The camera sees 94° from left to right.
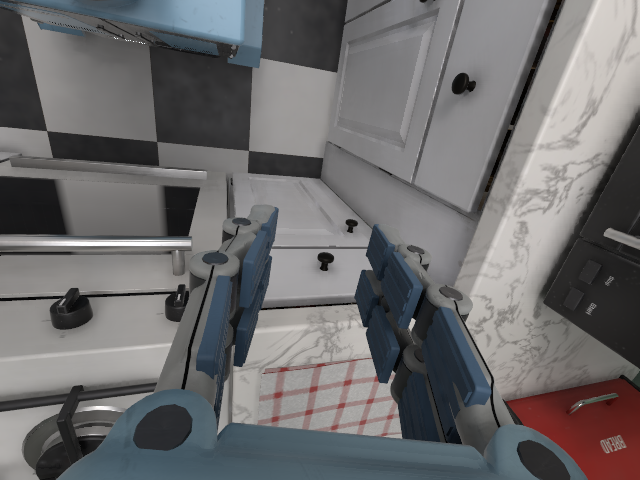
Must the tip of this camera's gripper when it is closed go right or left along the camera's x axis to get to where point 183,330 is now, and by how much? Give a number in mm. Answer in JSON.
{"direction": "left", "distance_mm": 32}

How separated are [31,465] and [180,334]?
0.490 meters

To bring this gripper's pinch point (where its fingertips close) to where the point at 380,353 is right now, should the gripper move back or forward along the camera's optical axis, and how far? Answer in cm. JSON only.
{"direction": "back", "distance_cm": 2.6}

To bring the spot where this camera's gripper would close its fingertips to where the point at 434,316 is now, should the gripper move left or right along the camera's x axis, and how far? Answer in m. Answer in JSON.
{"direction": "right", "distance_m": 0.036}

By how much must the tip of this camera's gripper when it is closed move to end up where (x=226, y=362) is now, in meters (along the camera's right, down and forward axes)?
(-0.033, 0.027, -0.043)

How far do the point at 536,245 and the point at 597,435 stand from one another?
18.10 inches

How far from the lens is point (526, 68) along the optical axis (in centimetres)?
38.4

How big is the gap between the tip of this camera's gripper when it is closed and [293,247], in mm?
456

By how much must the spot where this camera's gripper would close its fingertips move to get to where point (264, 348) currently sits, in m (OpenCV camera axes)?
(-0.068, 0.116, 0.216)

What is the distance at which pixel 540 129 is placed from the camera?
338 mm

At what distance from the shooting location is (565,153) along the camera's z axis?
0.359 meters

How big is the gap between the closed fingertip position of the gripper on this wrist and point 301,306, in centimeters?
36.8

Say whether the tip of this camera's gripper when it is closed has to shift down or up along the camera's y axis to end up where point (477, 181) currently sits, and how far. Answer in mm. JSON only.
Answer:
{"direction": "up", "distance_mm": 104}

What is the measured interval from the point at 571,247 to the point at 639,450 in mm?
491

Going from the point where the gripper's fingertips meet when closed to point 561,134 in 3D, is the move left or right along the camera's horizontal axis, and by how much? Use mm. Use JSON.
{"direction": "right", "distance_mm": 278}

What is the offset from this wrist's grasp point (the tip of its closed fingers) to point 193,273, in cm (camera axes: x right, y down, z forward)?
(-3.7, -0.6, -6.0)

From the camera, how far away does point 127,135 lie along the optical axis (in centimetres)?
99.1

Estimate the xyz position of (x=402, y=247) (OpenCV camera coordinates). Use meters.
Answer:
(0.036, 0.003, 0.132)

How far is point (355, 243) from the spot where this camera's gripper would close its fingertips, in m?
0.510

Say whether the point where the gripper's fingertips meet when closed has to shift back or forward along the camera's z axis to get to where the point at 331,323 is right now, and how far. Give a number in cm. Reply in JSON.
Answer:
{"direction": "forward", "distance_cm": 23.2}
